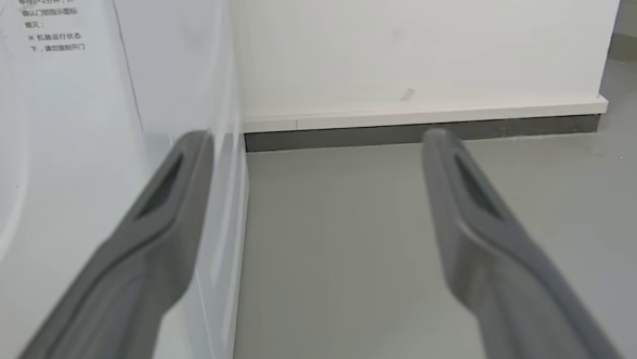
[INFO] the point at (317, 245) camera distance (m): 0.849
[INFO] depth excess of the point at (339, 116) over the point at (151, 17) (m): 0.665
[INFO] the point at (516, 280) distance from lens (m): 0.083
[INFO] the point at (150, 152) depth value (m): 0.348
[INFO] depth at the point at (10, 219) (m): 0.366
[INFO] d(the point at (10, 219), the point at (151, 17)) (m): 0.168
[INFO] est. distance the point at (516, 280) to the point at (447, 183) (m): 0.023
